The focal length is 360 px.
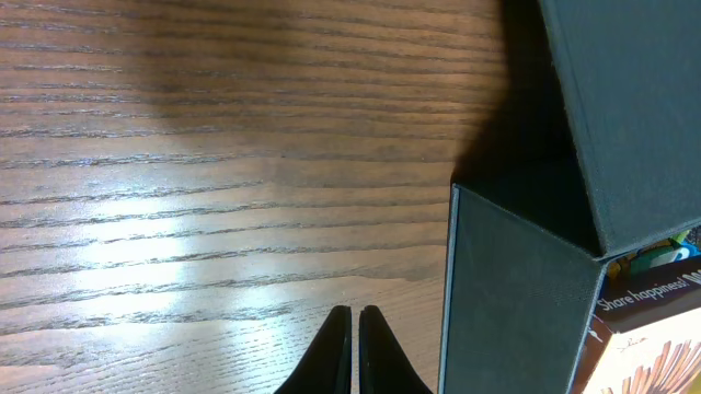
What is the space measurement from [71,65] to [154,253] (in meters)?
0.071

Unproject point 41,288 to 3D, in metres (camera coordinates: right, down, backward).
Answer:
(-0.115, 0.034, -0.130)

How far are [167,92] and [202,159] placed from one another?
0.026 m

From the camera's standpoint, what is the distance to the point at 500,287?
169 mm

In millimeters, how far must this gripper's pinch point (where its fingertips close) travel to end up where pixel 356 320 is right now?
106

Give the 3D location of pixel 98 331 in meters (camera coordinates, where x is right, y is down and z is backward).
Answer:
(-0.104, 0.055, -0.144)

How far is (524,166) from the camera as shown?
0.196 meters

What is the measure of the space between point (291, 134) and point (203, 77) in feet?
0.125

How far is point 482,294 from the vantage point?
0.603 ft

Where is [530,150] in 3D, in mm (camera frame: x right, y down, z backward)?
(99, -26, -198)

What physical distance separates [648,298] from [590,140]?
0.072 metres

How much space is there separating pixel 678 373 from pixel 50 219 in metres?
0.253

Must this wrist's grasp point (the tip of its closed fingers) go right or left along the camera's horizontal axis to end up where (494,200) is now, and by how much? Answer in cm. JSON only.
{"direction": "right", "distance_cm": 6.5}

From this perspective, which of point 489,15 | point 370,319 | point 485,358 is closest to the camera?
point 370,319

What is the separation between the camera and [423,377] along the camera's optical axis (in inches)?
9.48

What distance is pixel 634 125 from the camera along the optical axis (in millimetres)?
120

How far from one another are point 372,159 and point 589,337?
11.0 cm

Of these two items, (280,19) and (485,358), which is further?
(485,358)

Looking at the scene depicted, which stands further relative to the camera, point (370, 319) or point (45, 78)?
point (45, 78)

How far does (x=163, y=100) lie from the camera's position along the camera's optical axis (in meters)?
0.123

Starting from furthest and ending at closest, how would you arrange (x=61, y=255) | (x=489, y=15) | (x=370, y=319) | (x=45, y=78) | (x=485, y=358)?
(x=485, y=358) > (x=489, y=15) > (x=61, y=255) > (x=45, y=78) > (x=370, y=319)

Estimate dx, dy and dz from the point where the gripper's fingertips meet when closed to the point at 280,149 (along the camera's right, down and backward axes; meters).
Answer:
(-0.028, -0.053, -0.049)

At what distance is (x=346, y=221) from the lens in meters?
0.170

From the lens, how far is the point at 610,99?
0.118 meters

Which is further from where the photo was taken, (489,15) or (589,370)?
(489,15)

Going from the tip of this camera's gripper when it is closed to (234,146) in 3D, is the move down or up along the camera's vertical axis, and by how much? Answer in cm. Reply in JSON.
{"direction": "up", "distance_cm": 5.4}

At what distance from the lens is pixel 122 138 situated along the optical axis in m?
0.122
